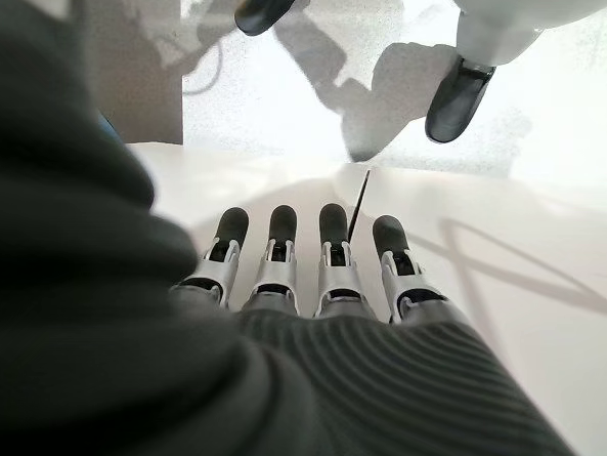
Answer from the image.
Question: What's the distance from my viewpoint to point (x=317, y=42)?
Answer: roughly 0.486 m

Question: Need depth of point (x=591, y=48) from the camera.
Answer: roughly 0.436 m

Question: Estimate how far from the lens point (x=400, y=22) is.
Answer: roughly 0.455 m

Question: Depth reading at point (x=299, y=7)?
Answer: roughly 0.475 m

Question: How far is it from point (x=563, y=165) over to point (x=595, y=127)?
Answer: roughly 0.066 m

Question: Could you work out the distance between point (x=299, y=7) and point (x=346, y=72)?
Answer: roughly 0.125 m

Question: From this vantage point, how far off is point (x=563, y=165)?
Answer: roughly 0.491 m

